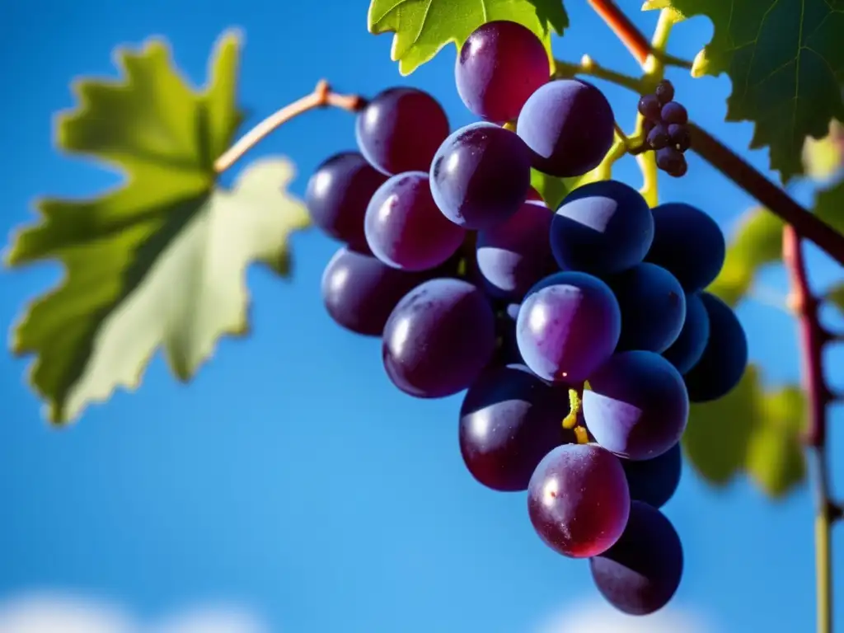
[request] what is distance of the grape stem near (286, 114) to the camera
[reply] The grape stem near (286, 114) sits about 361 millimetres away.
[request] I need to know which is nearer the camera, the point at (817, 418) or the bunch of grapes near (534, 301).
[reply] The bunch of grapes near (534, 301) sits closer.
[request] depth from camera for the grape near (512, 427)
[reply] 271 millimetres or so.
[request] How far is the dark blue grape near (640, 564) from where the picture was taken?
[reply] Roughly 275 millimetres.
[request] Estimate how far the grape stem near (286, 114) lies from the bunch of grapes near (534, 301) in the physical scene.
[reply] ~118 millimetres
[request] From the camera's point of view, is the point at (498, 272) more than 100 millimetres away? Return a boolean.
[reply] true
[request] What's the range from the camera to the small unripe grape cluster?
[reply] Looks like 265 millimetres.
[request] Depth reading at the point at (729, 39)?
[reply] The point at (729, 39) sits about 300 millimetres away.
